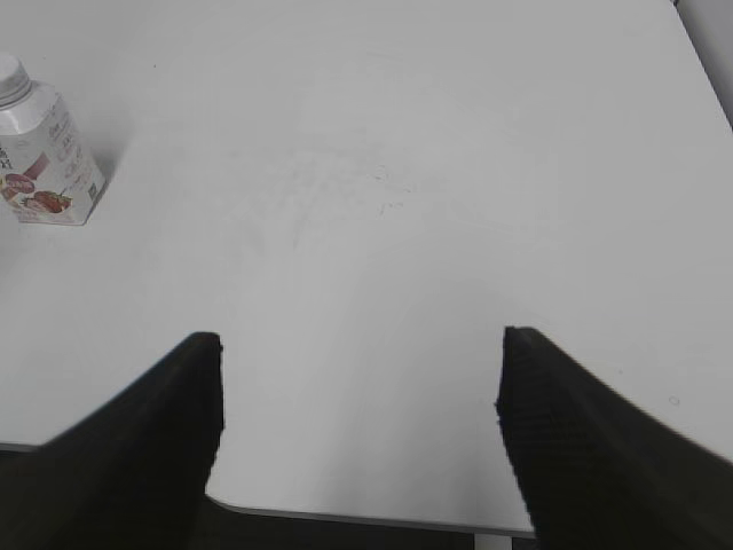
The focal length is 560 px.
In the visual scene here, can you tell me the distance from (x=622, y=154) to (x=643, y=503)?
479 mm

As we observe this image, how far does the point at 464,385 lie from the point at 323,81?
335 millimetres

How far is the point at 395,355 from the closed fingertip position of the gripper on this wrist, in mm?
260

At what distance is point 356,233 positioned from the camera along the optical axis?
44.0 cm

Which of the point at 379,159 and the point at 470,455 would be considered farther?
the point at 379,159

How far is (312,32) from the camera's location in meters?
0.604

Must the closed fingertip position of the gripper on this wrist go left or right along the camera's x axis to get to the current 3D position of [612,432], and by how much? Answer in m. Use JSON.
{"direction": "right", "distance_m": 0.035}

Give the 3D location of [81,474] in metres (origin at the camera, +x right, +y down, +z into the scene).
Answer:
(-0.035, 0.027, 0.070)

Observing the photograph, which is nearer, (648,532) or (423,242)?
(648,532)

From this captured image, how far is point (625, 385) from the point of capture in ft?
1.193

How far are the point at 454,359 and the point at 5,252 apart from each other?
345 mm

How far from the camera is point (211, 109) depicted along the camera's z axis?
1.738ft

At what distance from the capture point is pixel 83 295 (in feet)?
1.332

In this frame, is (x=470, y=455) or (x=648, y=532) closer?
(x=648, y=532)

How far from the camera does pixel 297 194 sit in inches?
18.33

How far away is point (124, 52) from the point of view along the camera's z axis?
584 millimetres

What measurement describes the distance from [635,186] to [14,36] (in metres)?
0.639

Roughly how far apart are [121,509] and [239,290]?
34.0cm

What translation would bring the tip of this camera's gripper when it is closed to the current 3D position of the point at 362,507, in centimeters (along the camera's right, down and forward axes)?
(-0.3, 11.8, 19.9)

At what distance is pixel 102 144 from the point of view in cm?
50.2

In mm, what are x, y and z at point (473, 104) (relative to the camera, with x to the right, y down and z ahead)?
(99, -141, 532)

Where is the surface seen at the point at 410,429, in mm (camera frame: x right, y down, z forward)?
(26, 108, 347)

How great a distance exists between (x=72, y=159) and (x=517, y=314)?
0.341m

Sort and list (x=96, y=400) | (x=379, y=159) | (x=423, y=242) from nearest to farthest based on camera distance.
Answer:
(x=96, y=400), (x=423, y=242), (x=379, y=159)

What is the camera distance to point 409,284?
411mm

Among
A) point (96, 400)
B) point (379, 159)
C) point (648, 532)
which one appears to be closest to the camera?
point (648, 532)

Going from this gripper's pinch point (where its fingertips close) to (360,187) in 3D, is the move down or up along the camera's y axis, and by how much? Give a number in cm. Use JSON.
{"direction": "up", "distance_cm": 8.1}
